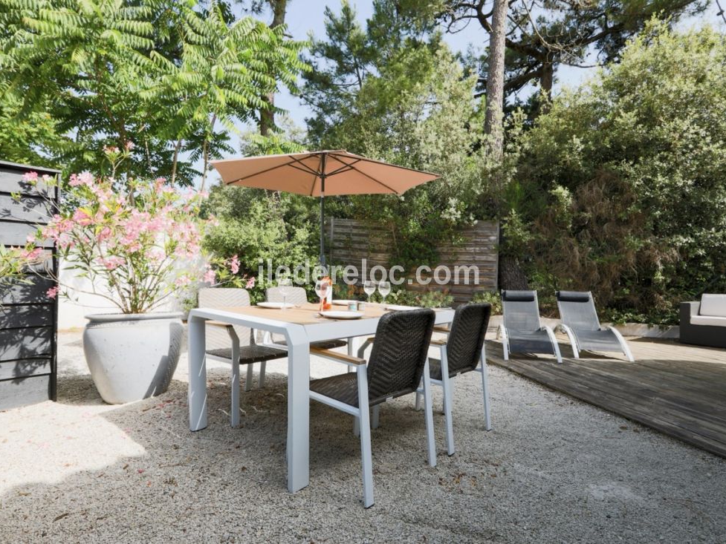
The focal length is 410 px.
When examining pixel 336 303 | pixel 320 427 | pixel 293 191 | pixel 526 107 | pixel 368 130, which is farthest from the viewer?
pixel 526 107

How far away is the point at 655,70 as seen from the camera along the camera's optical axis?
7345 millimetres

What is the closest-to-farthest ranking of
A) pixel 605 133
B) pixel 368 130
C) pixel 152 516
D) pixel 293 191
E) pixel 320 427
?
pixel 152 516
pixel 320 427
pixel 293 191
pixel 605 133
pixel 368 130

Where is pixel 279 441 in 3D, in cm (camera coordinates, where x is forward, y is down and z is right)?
(265, 110, -54)

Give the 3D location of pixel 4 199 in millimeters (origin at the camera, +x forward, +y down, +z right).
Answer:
(3173, -561, -2755)

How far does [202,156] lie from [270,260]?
2393 millimetres

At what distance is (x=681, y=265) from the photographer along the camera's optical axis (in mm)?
7276

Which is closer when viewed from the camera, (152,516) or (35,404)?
(152,516)

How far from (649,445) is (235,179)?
14.0ft

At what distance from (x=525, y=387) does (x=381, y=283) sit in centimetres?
208

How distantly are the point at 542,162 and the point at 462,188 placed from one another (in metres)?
1.77

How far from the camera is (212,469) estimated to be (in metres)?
2.25

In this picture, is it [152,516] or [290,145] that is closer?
[152,516]

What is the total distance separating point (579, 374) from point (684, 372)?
4.26ft

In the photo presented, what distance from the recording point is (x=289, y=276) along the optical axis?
8.41 metres

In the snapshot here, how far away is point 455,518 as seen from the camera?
1.82 meters

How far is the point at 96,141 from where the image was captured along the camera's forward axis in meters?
7.34

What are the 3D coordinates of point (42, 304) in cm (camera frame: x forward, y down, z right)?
(334, 27, -260)

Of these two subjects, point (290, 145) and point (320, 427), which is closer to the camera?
point (320, 427)

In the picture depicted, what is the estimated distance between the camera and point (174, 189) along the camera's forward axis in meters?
3.64

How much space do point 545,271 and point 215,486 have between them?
24.5 feet

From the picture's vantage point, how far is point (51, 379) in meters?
3.38

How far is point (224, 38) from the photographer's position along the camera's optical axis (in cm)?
657
